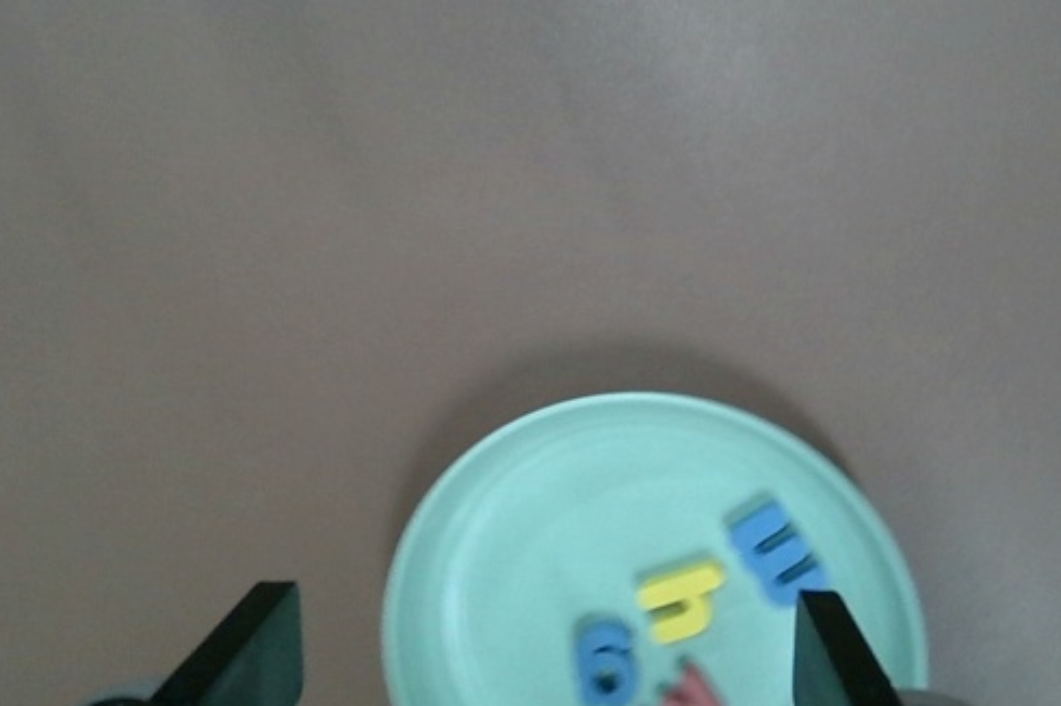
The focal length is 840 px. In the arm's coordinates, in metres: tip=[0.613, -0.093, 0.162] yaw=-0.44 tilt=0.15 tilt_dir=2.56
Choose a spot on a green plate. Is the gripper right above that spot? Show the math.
Green plate: at (607, 492)
Going straight down, the gripper lands at: (638, 447)
Gap right in the picture ≈ -0.013 m
Gap up in the picture ≈ -0.018 m
Picture right, in the arm's axes = (cos(yaw), sin(yaw)) = (cos(-0.44), sin(-0.44)) = (0.905, -0.426)
Picture up, in the arm's axes = (-sin(yaw), cos(yaw)) = (0.426, 0.905)
Move = gap right × picture right + gap up × picture up = -0.013 × (0.905, -0.426) + (-0.018) × (0.426, 0.905) = (-0.019, -0.011) m
Target = tip + move = (0.613, -0.093) + (-0.019, -0.011) = (0.594, -0.104) m
Distance to move = √((-0.019)² + (-0.011)²) = 0.022 m
Lined up (within 0.02 m)? 0.022 ≥ 0.02, so no
